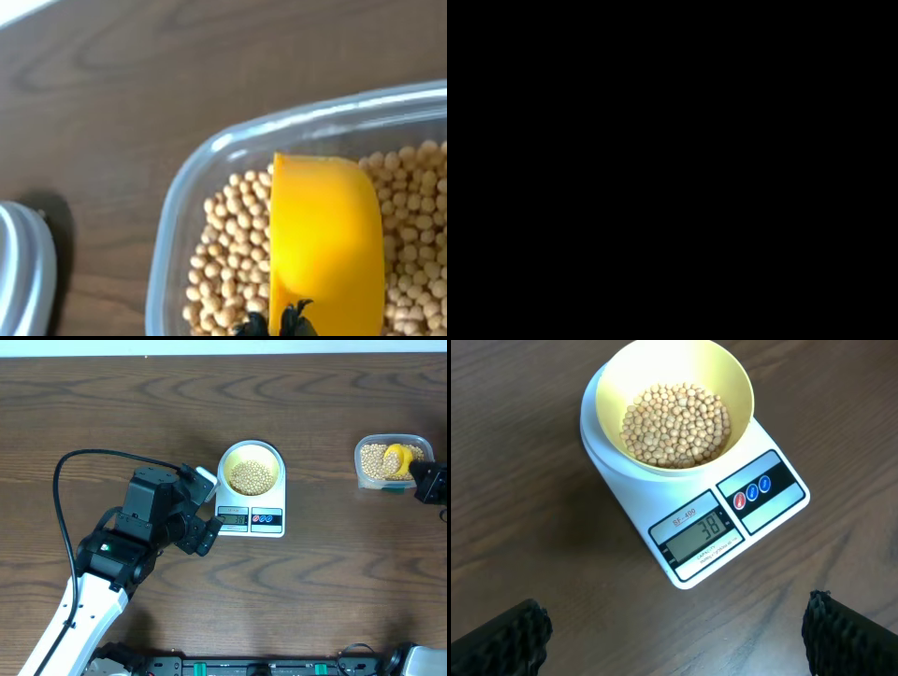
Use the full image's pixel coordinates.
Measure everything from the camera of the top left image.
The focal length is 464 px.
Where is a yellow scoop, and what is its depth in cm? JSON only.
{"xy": [326, 255], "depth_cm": 12.2}
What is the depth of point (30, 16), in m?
0.53
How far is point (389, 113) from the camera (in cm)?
17.8
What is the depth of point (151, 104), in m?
0.36
